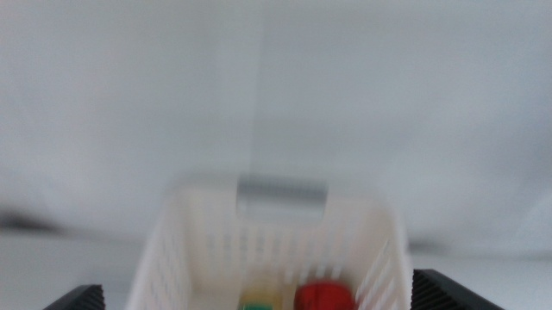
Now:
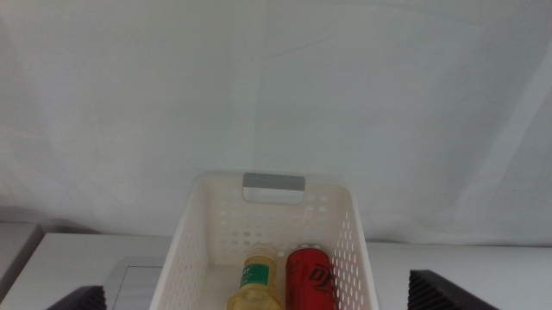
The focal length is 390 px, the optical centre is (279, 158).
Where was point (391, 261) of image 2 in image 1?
hidden
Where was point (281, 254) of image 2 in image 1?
[289, 282]
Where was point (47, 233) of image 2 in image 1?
out of view
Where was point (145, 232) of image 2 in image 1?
[113, 234]
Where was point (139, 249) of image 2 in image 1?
[104, 261]
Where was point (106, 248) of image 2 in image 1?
[62, 259]
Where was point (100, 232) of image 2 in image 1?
[57, 232]
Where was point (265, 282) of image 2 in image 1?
out of view
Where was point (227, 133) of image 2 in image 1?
[210, 127]
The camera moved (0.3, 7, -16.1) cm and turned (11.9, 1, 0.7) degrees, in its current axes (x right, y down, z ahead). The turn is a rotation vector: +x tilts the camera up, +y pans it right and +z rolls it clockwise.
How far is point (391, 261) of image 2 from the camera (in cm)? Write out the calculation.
Match in image 1: hidden, so can't triangulate
Estimated depth ≈ 53.3 cm
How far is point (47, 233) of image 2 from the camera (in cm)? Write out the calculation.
Match in image 1: out of view, so can't triangulate
Estimated depth ≈ 56.7 cm
